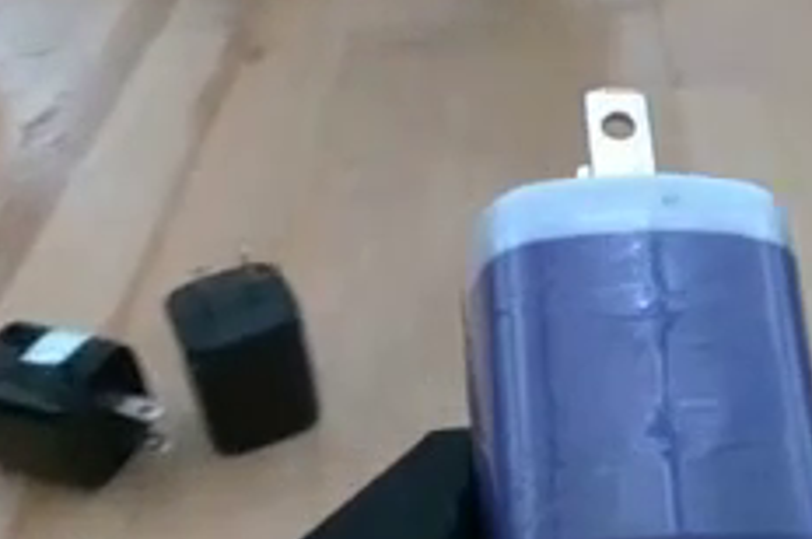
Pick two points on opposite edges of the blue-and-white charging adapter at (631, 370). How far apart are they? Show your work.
Physical size: about 2.8 cm
Edge pixels: (471, 381), (810, 358)
Size in the image = sqrt((810 - 471)^2 + (381 - 358)^2) = 340 px
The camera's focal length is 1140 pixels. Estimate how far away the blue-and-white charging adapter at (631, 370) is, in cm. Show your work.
Distance = focal length * physical size / size in the image = 1140 * 2.8 / 340 = 9.4 cm
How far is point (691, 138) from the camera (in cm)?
42.5
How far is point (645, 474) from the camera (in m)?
0.087
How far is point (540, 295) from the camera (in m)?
0.094
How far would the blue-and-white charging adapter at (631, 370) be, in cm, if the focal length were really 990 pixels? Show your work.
Distance = focal length * physical size / size in the image = 990 * 2.8 / 340 = 8.2 cm
